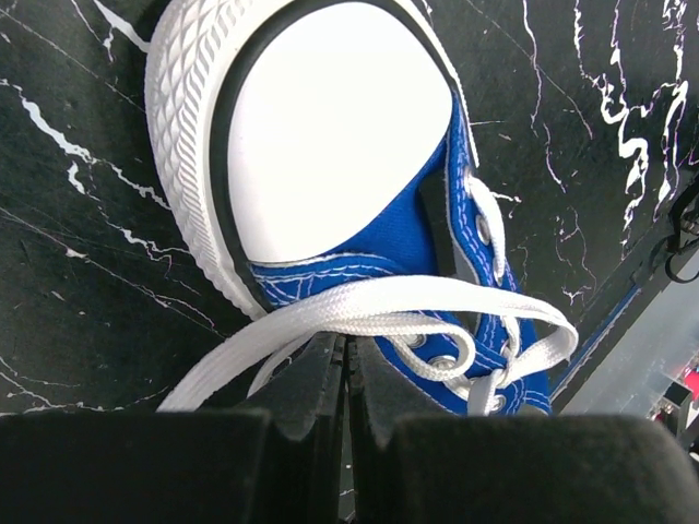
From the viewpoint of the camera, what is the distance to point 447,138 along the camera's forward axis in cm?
12.4

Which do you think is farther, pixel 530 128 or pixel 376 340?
pixel 530 128

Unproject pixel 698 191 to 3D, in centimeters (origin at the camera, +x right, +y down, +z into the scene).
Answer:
(27.0, -5.5, 36.0)

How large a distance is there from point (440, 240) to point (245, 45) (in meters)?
0.08

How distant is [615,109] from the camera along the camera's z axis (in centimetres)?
24.4

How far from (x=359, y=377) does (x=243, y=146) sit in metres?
0.05

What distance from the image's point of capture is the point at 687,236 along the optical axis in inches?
15.56

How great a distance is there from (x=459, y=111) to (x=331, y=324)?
0.07 m

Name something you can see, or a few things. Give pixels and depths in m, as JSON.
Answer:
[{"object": "sneaker", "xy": [378, 234], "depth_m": 0.125}]

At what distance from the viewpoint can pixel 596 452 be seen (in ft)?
0.10

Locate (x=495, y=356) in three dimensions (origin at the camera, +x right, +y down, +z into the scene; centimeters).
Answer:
(4.9, 3.2, 15.7)

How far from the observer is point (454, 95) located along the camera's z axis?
0.12m

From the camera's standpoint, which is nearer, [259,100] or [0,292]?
[259,100]

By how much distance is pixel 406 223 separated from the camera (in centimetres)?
13.0

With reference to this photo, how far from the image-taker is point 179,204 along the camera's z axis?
0.11 m

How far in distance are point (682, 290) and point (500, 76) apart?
17.18 inches

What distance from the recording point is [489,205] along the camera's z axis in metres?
0.14

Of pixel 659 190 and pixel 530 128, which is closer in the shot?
pixel 530 128
